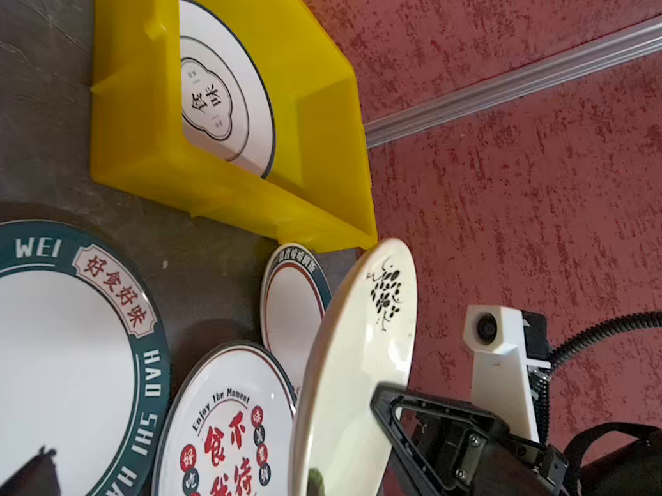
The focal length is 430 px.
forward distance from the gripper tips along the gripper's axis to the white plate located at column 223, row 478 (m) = 0.175
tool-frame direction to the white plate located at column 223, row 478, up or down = down
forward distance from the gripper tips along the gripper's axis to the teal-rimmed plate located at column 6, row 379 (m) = 0.115
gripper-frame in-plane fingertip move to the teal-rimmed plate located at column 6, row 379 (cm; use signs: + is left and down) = +14.5, +9.0
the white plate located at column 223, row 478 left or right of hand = left
